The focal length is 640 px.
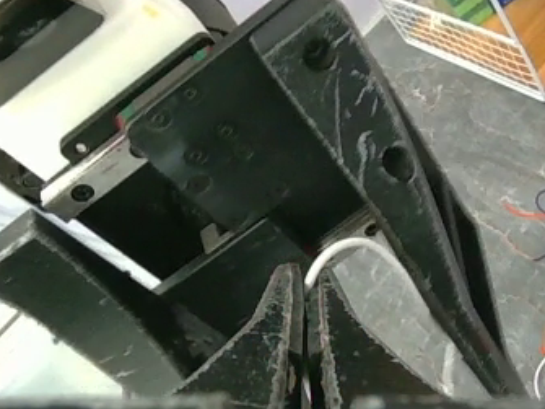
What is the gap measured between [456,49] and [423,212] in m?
0.520

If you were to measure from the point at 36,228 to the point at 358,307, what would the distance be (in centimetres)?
44.9

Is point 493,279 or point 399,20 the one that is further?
point 399,20

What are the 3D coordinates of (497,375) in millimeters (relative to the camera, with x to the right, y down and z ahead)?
(58, 44, 160)

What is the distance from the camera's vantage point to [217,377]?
8.6 cm

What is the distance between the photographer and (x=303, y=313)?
0.383 ft

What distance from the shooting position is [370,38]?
2.400 ft

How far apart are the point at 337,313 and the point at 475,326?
0.063m

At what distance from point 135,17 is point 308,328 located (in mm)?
93

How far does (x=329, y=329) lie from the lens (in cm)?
10.3

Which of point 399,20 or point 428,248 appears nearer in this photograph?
point 428,248

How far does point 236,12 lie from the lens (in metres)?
0.739

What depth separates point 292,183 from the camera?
17.7 centimetres

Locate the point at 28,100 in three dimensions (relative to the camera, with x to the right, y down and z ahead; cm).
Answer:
(-6.0, -2.6, 16.0)

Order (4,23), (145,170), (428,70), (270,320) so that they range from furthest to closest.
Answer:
1. (428,70)
2. (145,170)
3. (4,23)
4. (270,320)

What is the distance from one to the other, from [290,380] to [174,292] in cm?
10.5

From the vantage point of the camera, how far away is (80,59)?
6.24 inches

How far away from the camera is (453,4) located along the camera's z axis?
23.59 inches

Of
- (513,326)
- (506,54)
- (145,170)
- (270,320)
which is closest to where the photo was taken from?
(270,320)

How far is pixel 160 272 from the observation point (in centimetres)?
19.7

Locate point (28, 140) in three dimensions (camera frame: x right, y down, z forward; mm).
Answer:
(-62, -16, 167)

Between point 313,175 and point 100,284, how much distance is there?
0.063m
